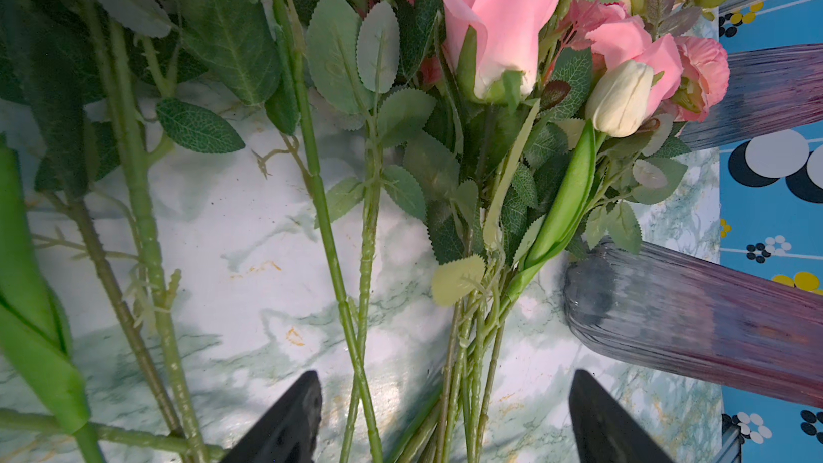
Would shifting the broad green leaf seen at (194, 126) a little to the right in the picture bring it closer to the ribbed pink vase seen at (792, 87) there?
Yes

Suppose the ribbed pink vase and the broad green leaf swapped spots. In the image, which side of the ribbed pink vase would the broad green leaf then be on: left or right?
Right

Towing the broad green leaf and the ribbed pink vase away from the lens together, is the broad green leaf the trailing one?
Yes

